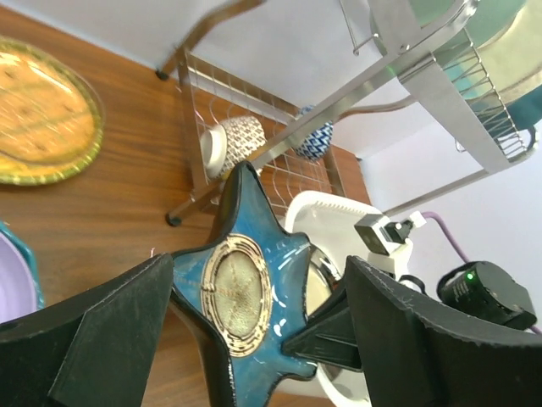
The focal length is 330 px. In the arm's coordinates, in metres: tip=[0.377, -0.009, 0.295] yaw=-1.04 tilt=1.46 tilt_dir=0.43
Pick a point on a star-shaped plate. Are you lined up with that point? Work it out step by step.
Star-shaped plate: pixel (240, 284)
Spot straight below the gripper: (66, 347)
Offset right in the image ~ 0.080 m
Offset up in the image ~ 0.039 m
Image right, in the arm's axes = (cos(yaw), sin(yaw)) = (cos(-1.04), sin(-1.04)) = (0.506, -0.862)
Image up, in the arm's axes = (-sin(yaw), cos(yaw)) = (0.862, 0.506)
Move = offset right * image right + offset up * image up = 0.080 * (0.506, -0.862) + 0.039 * (0.862, 0.506) = (0.074, -0.049) m
Target = tip + move = (0.377, -0.009) + (0.074, -0.049) = (0.451, -0.058) m
Distance to move = sqrt(0.074**2 + (-0.049)**2) = 0.089 m
Lined up (within 0.02 m)? 0.089 >= 0.02, so no
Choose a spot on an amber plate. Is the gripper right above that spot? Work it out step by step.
Amber plate: pixel (52, 142)
Spot straight below the gripper: (66, 347)
Offset right in the image ~ -0.085 m
Offset up in the image ~ 0.202 m
Image right, in the arm's axes = (cos(yaw), sin(yaw)) = (cos(-1.04), sin(-1.04)) = (0.506, -0.862)
Image up, in the arm's axes = (-sin(yaw), cos(yaw)) = (0.862, 0.506)
Move = offset right * image right + offset up * image up = -0.085 * (0.506, -0.862) + 0.202 * (0.862, 0.506) = (0.131, 0.175) m
Target = tip + move = (0.377, -0.009) + (0.131, 0.175) = (0.508, 0.166) m
Distance to move = sqrt(0.131**2 + 0.175**2) = 0.219 m
Lined up (within 0.02 m)? 0.219 >= 0.02, so no
